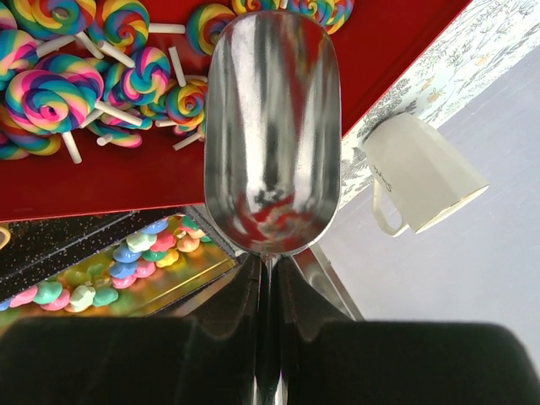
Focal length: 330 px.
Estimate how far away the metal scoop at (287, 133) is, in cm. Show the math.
Physical size ≈ 5.0 cm
Edge pixels: (207, 132), (340, 134)
Apparent size = √((340 − 207)² + (134 − 132)²) = 133 px
Depth = focal length × physical size ÷ apparent size = 330 × 5.0 ÷ 133 = 12.4 cm
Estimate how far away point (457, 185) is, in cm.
29.9
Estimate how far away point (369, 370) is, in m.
0.030
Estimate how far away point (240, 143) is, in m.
0.122
